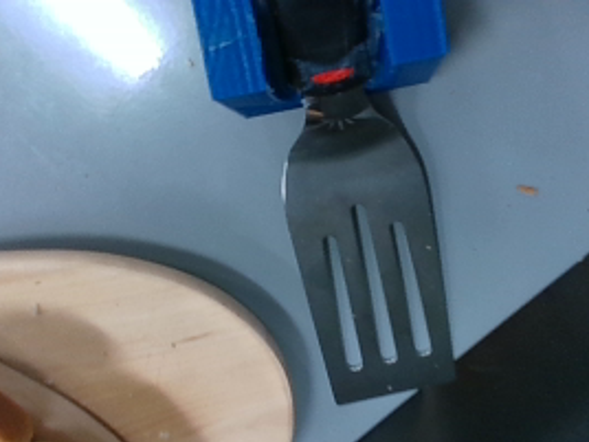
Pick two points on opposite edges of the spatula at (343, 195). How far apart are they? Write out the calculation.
Real size ≈ 4.2 cm
Edge pixels: (287, 205), (428, 181)
Size in pixels = √((428 - 287)² + (205 - 181)²) = 143 px
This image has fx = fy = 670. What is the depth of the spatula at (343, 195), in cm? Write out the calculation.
Distance = focal length × real size / size in pixels = 670 × 4.2 / 143 = 19.7 cm
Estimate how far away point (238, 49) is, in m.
0.138
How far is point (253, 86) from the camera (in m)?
0.139
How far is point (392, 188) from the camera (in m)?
0.196
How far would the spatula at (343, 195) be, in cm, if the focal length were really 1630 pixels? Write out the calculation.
Distance = focal length × real size / size in pixels = 1630 × 4.2 / 143 = 47.9 cm
